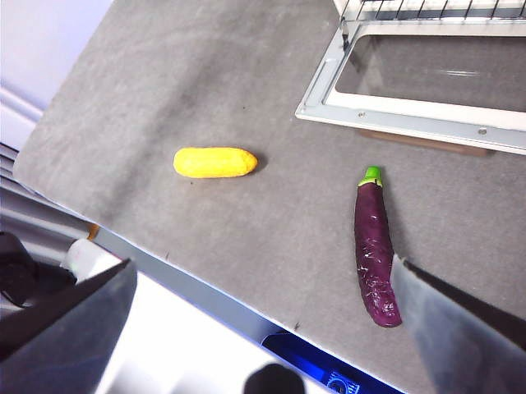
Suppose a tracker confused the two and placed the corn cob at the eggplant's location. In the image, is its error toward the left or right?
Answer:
Right
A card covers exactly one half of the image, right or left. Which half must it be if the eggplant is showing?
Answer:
Left
